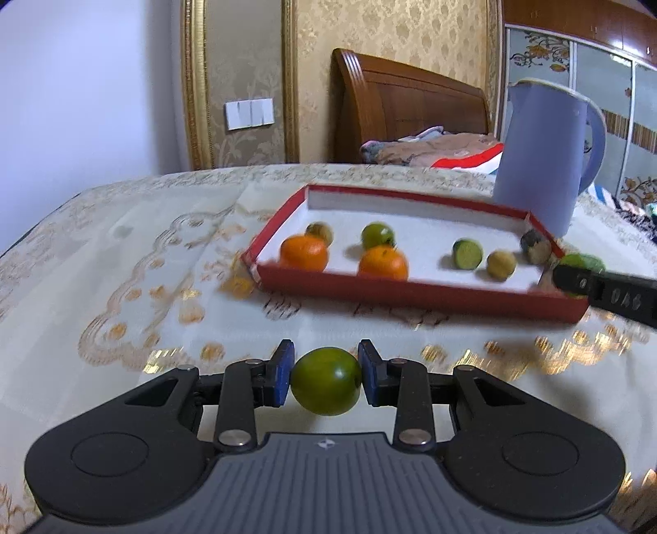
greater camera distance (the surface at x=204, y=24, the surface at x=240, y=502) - The surface at x=204, y=24
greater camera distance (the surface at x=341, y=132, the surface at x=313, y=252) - The surface at x=341, y=132
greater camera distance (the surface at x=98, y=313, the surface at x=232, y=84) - The surface at x=232, y=84
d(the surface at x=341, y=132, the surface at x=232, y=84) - 53.0 centimetres
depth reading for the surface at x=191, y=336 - 21.8 centimetres
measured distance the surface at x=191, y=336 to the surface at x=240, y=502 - 19.8 centimetres
